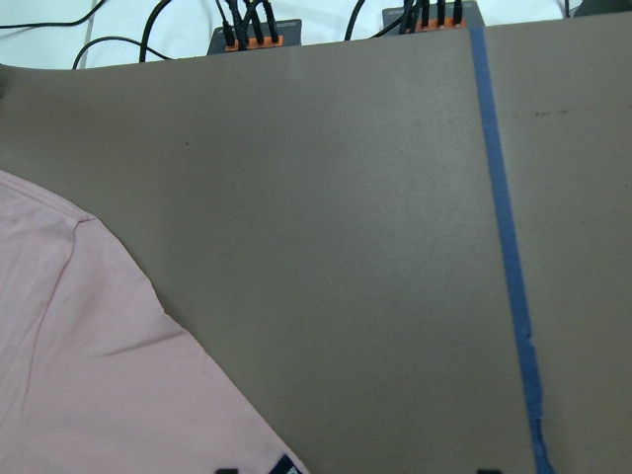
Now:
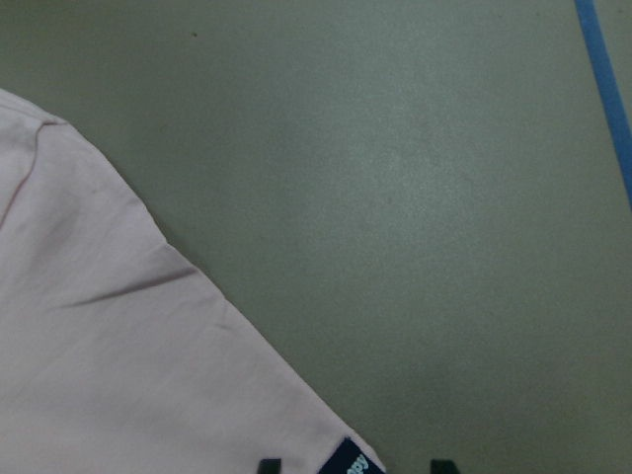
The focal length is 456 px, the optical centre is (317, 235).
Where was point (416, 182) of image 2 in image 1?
[345, 263]
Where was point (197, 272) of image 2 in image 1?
[186, 333]
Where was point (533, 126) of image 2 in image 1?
[437, 217]
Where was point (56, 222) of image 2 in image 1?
[89, 295]
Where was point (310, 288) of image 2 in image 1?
[265, 345]
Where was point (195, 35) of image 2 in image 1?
[187, 144]
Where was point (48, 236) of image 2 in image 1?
[84, 305]
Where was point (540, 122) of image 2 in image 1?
[443, 214]
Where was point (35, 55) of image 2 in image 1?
[71, 163]
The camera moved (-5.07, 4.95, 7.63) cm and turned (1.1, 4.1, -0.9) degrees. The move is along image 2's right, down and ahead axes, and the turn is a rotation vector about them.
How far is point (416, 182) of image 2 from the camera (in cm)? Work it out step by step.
Match in image 1: (345, 263)
Lens distortion: small
Without the rotation = (345, 263) rotated by (-1.1, -4.1, 0.9) degrees = (312, 272)
Shift in x = 312 − 416 = -104 px
Pixels from centre = 312 − 317 = -5 px
Depth = (focal length × move right − pixels from centre × move ahead) / shift = (456 × (-5.07) − (-5) × 7.63) / (-104) = (-2311.92 − (-38.15)) / (-104) = -2273.77 / (-104) = 21.9 cm
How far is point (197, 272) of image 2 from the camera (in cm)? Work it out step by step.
Match in image 1: (186, 333)
Lens distortion: small
Without the rotation = (186, 333) rotated by (-1.1, -4.1, 0.9) degrees = (148, 342)
Shift in y = 342 − 272 = 70 px
Pixels from centre = 342 − 235 = 107 px
Depth = (focal length × move down − pixels from centre × move ahead) / shift = (456 × 4.95 − 107 × 7.63) / 70 = (2257.2 − 816.41) / 70 = 1440.79 / 70 = 20.6 cm
